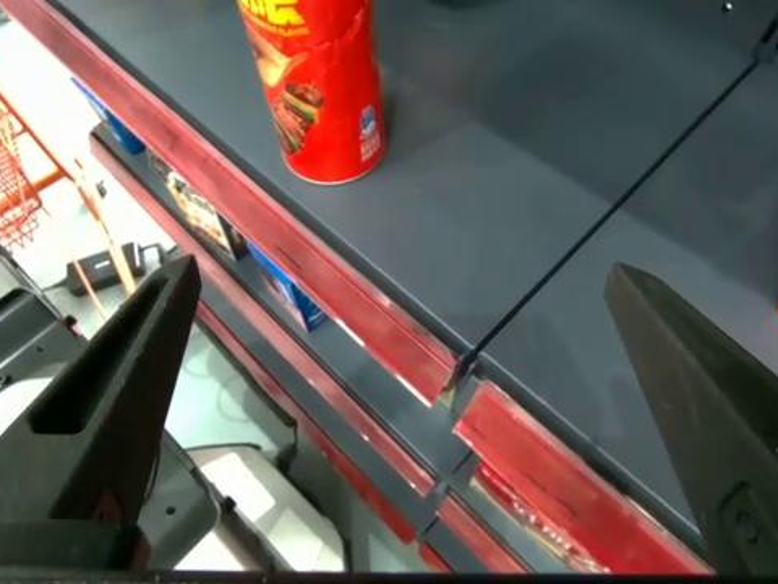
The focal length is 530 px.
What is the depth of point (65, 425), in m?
0.081
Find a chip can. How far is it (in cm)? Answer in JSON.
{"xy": [312, 41], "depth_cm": 24.1}
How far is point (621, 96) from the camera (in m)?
0.336
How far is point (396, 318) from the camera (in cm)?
28.1
